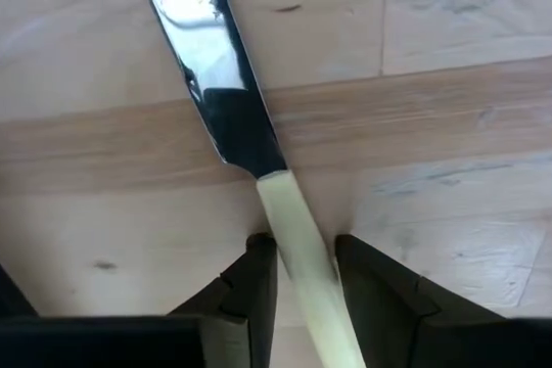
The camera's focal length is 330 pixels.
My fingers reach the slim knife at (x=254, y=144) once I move 1.5 cm to the left, 3.7 cm up and 1.6 cm back.
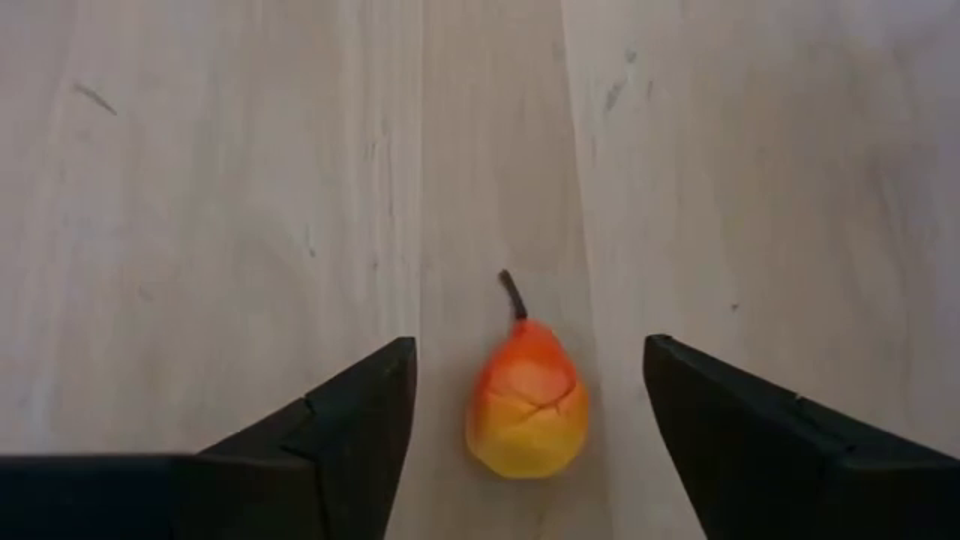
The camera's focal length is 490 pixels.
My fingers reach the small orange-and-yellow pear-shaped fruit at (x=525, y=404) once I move 0.2 cm to the left, 0.5 cm down and 1.2 cm back.
